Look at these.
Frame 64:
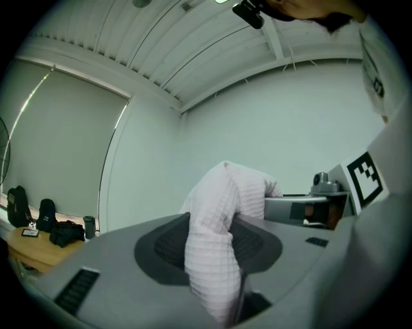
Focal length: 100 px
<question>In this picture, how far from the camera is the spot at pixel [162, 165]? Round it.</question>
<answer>around 1.5 m</answer>
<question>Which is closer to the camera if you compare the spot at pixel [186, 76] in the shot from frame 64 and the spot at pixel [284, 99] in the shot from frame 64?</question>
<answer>the spot at pixel [284, 99] in the shot from frame 64</answer>
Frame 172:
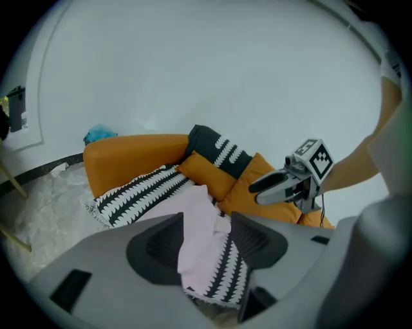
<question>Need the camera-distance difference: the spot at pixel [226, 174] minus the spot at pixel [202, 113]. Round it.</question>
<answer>around -0.1 m</answer>
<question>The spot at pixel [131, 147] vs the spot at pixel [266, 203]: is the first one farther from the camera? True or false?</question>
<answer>true</answer>
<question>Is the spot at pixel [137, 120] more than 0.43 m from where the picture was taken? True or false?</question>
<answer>true</answer>
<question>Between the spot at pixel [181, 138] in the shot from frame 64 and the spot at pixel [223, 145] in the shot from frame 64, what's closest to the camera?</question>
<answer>the spot at pixel [223, 145] in the shot from frame 64</answer>
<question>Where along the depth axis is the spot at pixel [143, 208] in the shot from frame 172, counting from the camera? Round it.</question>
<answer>around 0.3 m</answer>
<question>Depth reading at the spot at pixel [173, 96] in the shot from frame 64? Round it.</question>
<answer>around 1.7 m</answer>
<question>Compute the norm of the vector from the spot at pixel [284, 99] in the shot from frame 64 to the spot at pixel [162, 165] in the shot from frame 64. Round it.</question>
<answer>around 1.9 m</answer>
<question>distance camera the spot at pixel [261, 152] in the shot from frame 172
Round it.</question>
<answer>around 0.6 m</answer>
